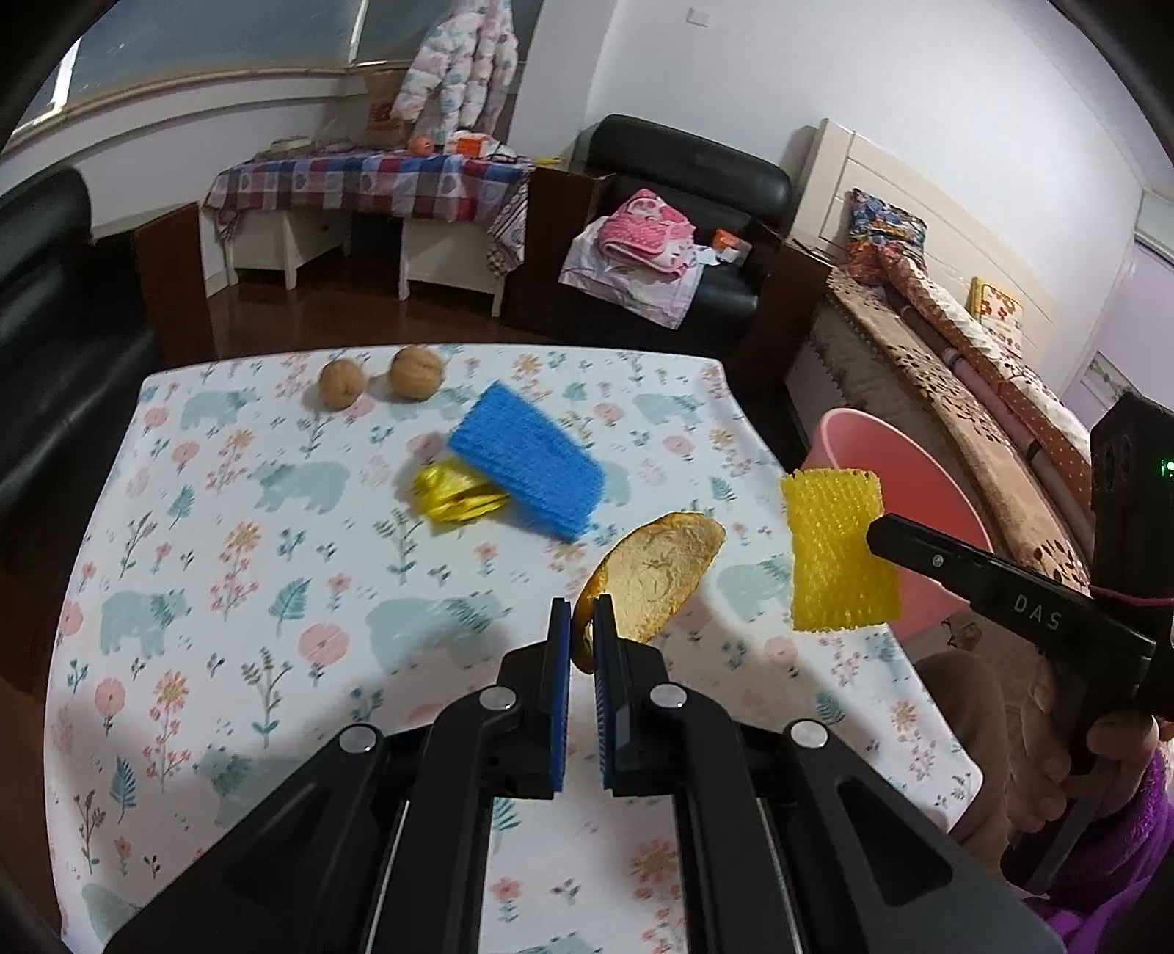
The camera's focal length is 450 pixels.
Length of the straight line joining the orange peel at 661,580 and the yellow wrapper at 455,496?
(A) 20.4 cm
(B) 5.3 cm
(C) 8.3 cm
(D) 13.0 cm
D
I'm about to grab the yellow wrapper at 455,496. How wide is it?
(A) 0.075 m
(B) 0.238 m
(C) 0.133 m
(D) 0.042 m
D
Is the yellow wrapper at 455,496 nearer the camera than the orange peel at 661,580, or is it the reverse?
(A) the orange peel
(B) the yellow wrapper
A
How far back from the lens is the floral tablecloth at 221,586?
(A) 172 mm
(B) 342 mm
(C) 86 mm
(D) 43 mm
A
